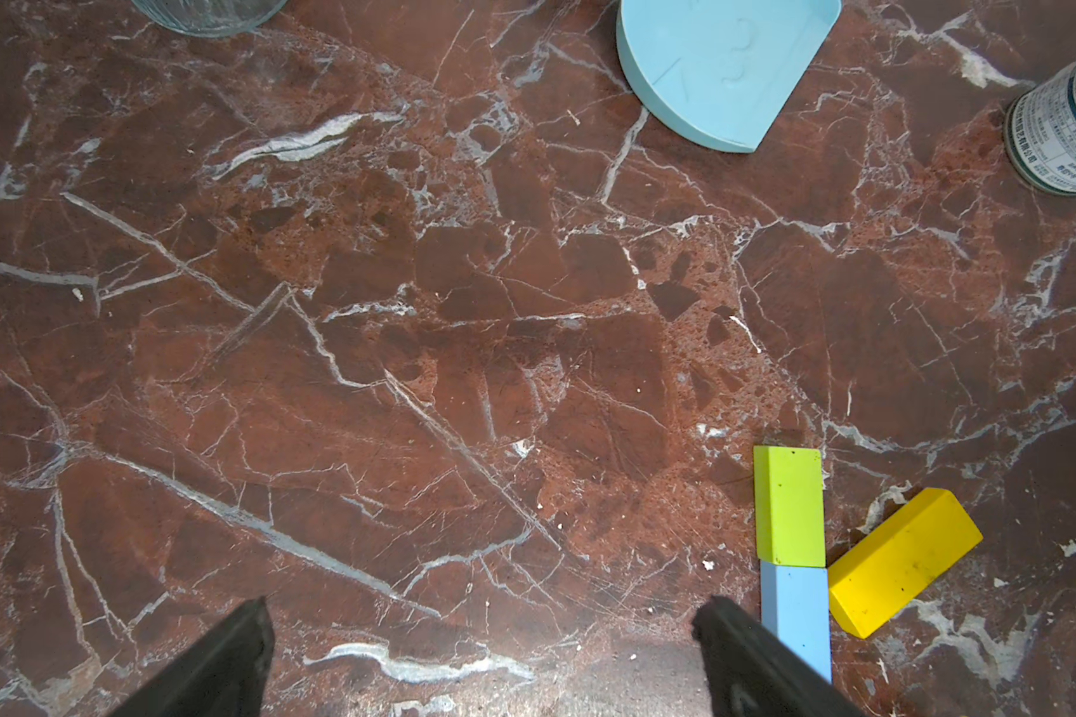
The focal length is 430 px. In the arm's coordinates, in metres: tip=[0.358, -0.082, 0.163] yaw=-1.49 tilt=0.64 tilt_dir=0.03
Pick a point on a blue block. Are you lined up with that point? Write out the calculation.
Blue block: pixel (794, 591)
Where the gripper would land, going straight down: (476, 519)
Offset right in the picture ≈ 0.172 m
Offset up in the picture ≈ -0.035 m
Picture right, in the arm's axes = (cos(yaw), sin(yaw)) = (cos(-1.49), sin(-1.49)) = (0.081, -0.997)
Picture up, in the arm's axes = (-sin(yaw), cos(yaw)) = (0.997, 0.081)
Move = offset right · picture right + offset up · picture up = 0.172 · (0.081, -0.997) + (-0.035) · (0.997, 0.081) = (-0.021, -0.174) m
New position = tip + move = (0.358, -0.082) + (-0.021, -0.174) = (0.337, -0.256) m
Length of the move = √((-0.021)² + (-0.174)²) = 0.175 m
Lined up (within 0.02 m)? 0.175 ≥ 0.02, so no
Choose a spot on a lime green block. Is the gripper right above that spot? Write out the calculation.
Lime green block: pixel (790, 527)
Where the gripper would land, going straight down: (476, 519)
Offset right in the picture ≈ 0.172 m
Offset up in the picture ≈ -0.004 m
Picture right, in the arm's axes = (cos(yaw), sin(yaw)) = (cos(-1.49), sin(-1.49)) = (0.081, -0.997)
Picture up, in the arm's axes = (-sin(yaw), cos(yaw)) = (0.997, 0.081)
Move = offset right · picture right + offset up · picture up = 0.172 · (0.081, -0.997) + (-0.004) · (0.997, 0.081) = (0.010, -0.172) m
New position = tip + move = (0.358, -0.082) + (0.010, -0.172) = (0.368, -0.254) m
Length of the move = √(0.010² + (-0.172)²) = 0.172 m
Lined up (within 0.02 m)? 0.172 ≥ 0.02, so no
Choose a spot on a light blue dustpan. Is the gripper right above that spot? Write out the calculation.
Light blue dustpan: pixel (714, 59)
Where the gripper would land, going straight down: (476, 519)
Offset right in the picture ≈ 0.158 m
Offset up in the picture ≈ 0.276 m
Picture right, in the arm's axes = (cos(yaw), sin(yaw)) = (cos(-1.49), sin(-1.49)) = (0.081, -0.997)
Picture up, in the arm's axes = (-sin(yaw), cos(yaw)) = (0.997, 0.081)
Move = offset right · picture right + offset up · picture up = 0.158 · (0.081, -0.997) + 0.276 · (0.997, 0.081) = (0.288, -0.135) m
New position = tip + move = (0.358, -0.082) + (0.288, -0.135) = (0.646, -0.217) m
Length of the move = √(0.288² + (-0.135)²) = 0.318 m
Lined up (within 0.02 m)? 0.318 ≥ 0.02, so no
